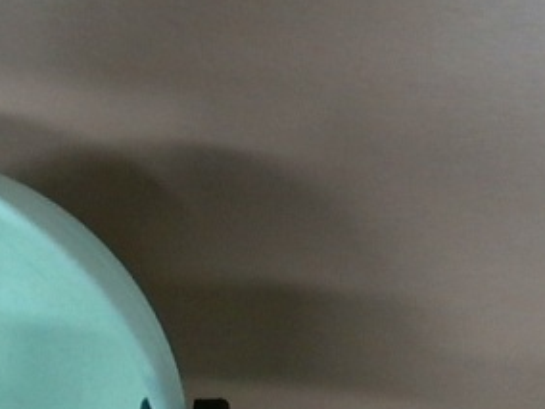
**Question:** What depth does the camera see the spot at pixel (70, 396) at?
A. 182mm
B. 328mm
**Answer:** A

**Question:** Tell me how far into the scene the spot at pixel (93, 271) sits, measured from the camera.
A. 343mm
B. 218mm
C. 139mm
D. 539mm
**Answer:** C

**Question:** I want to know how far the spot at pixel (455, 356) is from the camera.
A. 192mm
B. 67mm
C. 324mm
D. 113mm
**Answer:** A

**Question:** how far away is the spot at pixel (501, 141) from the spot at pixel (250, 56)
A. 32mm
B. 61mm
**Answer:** B

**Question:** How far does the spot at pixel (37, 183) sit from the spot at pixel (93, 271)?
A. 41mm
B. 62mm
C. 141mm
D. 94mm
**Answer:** B

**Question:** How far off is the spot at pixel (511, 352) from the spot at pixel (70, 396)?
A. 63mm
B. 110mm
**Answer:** B

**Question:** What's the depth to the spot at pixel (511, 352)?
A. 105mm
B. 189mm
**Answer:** B

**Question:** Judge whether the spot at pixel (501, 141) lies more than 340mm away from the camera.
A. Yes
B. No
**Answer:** B

